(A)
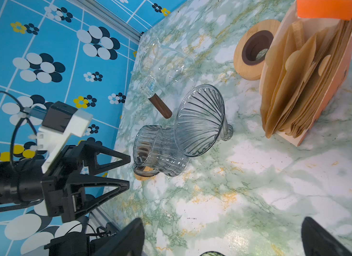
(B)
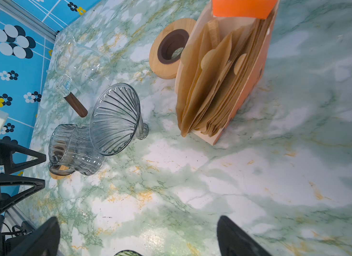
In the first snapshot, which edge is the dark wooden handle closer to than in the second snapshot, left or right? right
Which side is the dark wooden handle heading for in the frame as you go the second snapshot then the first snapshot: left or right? right
